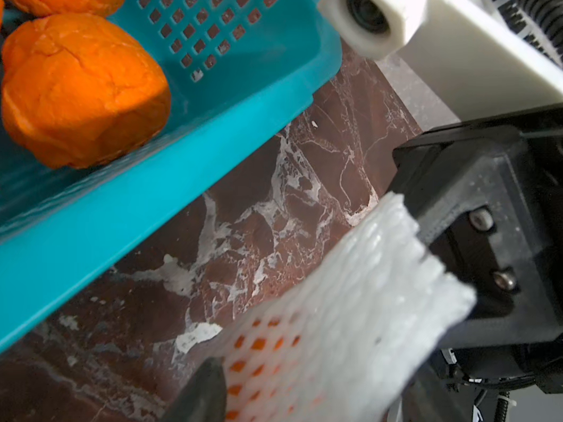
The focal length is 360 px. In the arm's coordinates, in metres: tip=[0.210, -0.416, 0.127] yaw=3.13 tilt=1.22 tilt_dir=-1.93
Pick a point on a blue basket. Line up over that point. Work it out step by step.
Blue basket: pixel (33, 229)
Spot straight below the gripper: (145, 402)
Offset right in the image ≈ -0.069 m
Offset up in the image ≈ 0.020 m
Image right, in the arm's axes = (cos(yaw), sin(yaw)) = (cos(3.13), sin(3.13)) = (-1.000, 0.012)
Image up, in the arm's axes = (-sin(yaw), cos(yaw)) = (-0.012, -1.000)
Move = offset right × image right + offset up × image up = -0.069 × (-1.000, 0.012) + 0.020 × (-0.012, -1.000) = (0.069, -0.021) m
Goal = tip + move = (0.210, -0.416) + (0.069, -0.021) = (0.279, -0.437) m
Distance to move = √(0.069² + (-0.021)²) = 0.072 m
Lined up already (within 0.02 m)? 0.072 ≥ 0.02, so no
